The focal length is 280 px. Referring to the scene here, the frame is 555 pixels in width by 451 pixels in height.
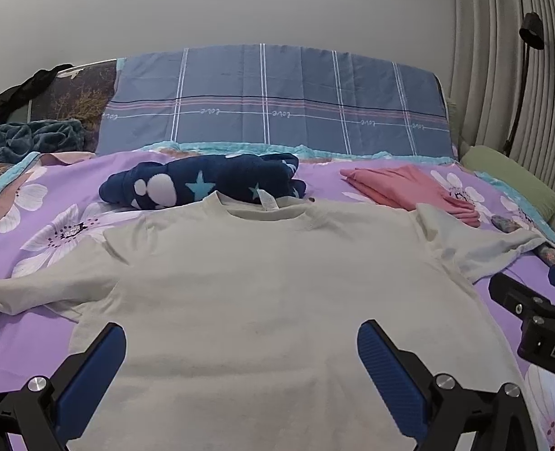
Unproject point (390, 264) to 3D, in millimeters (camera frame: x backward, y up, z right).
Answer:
(-325, -46, 141)

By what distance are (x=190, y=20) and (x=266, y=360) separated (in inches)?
52.58

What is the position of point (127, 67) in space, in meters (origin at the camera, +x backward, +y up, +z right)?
(-0.884, 0.659, -0.581)

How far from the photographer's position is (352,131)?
1.02 meters

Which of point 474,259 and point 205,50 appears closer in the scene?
point 474,259

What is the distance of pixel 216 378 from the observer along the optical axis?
0.614 ft

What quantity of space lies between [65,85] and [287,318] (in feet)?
4.22

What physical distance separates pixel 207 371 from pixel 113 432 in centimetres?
9.0

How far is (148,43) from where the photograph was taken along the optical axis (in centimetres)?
96.8

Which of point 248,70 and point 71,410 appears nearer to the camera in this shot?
point 71,410

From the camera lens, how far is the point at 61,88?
0.83 m

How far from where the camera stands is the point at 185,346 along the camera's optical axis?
0.21 m

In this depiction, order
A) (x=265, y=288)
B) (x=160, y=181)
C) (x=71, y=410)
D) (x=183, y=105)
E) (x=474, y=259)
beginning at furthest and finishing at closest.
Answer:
(x=183, y=105)
(x=160, y=181)
(x=474, y=259)
(x=265, y=288)
(x=71, y=410)

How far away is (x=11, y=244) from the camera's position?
1.071 feet

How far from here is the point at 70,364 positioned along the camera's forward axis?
0.210ft

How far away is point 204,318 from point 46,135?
3.237ft

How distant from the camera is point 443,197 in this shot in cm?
55.6

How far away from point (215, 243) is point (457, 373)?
1.021 feet

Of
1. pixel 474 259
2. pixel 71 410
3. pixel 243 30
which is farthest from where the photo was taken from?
pixel 243 30

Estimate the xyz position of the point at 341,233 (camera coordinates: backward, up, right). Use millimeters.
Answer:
(-375, -10, 87)

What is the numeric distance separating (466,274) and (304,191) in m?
0.35

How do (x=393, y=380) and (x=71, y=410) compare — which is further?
(x=393, y=380)

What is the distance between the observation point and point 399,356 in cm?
8.4
